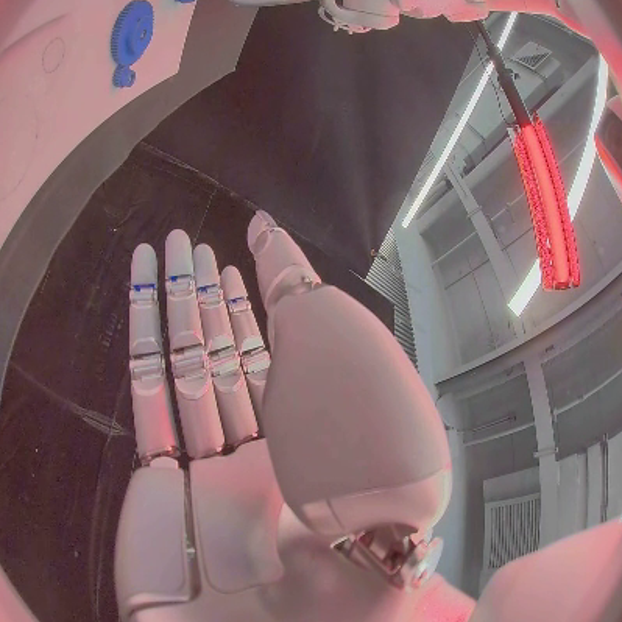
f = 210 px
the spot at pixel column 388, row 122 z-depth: 91.5 centimetres.
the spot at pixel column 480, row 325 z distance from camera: 211.2 centimetres.
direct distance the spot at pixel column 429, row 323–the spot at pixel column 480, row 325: 91.9 centimetres.
